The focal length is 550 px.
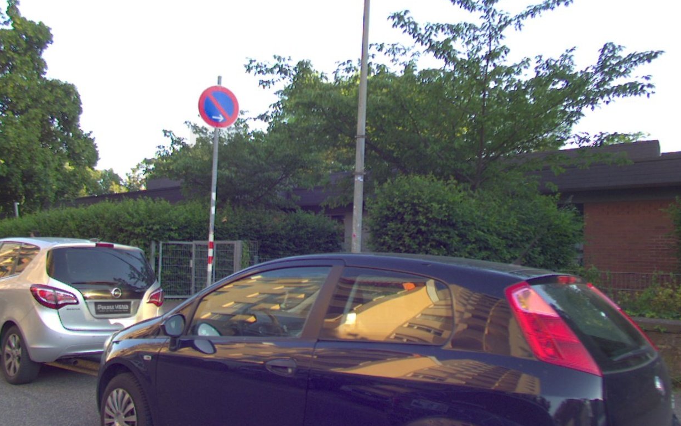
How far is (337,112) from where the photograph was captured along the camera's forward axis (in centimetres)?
1189

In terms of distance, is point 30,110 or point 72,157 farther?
point 72,157

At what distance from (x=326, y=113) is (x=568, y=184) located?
817 centimetres

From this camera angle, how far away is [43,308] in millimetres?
5437

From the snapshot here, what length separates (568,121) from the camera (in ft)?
35.8

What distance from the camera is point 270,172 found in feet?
55.5

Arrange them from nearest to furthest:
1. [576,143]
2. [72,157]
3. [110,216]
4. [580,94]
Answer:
[580,94] → [576,143] → [110,216] → [72,157]

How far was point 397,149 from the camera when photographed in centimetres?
1359

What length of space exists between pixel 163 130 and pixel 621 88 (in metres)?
12.5

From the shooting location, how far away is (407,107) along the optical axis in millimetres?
10017

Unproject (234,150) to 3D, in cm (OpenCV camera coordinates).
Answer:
(-147, -84, 751)

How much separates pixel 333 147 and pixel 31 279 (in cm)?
953

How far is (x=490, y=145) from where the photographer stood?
1093 cm

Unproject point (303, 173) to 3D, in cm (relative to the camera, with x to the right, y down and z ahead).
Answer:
(-117, -119, 1729)

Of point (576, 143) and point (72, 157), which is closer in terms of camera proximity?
point (576, 143)

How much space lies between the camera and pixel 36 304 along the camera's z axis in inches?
214

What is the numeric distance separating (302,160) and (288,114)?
321cm

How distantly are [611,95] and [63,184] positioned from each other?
23.3m

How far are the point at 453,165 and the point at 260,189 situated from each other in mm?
7411

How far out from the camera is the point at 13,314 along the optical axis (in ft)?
18.1

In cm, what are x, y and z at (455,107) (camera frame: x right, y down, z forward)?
(217, -197, 1089)

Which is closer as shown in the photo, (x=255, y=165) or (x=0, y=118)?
(x=255, y=165)

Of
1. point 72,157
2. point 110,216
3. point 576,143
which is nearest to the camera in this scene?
point 576,143
